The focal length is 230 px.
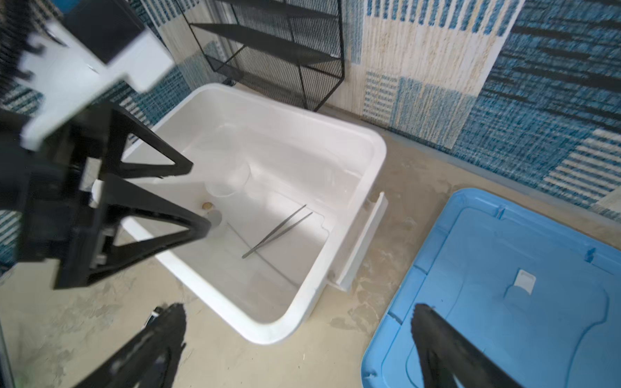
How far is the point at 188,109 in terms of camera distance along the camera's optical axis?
1.266 ft

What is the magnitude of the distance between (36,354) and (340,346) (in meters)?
0.486

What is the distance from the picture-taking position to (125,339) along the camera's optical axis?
1.183 ft

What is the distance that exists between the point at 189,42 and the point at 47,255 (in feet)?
2.126

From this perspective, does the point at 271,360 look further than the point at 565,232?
No

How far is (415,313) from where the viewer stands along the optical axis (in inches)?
3.84

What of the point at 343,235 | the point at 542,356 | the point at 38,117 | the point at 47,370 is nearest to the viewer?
the point at 38,117

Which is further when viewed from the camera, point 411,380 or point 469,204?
point 469,204

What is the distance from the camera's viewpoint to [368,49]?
443 millimetres

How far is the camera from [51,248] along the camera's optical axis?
0.423 ft

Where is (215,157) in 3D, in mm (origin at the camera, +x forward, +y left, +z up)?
(450, 186, 68)

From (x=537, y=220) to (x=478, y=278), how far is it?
0.129m

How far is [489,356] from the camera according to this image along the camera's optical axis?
29.8 centimetres

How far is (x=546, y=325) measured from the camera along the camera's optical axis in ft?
1.009

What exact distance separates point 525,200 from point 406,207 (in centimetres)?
18.6

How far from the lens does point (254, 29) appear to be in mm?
559

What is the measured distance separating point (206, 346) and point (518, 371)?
0.395 meters

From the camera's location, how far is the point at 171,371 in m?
0.085

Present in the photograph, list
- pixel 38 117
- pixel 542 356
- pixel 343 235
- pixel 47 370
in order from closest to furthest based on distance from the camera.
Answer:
1. pixel 38 117
2. pixel 343 235
3. pixel 542 356
4. pixel 47 370

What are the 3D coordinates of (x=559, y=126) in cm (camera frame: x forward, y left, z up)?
(35.0, -35.2, 9.1)

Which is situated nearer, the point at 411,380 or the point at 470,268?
the point at 411,380

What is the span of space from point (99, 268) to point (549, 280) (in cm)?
48.8

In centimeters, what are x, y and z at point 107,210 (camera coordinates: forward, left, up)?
(12.6, 11.4, -0.9)
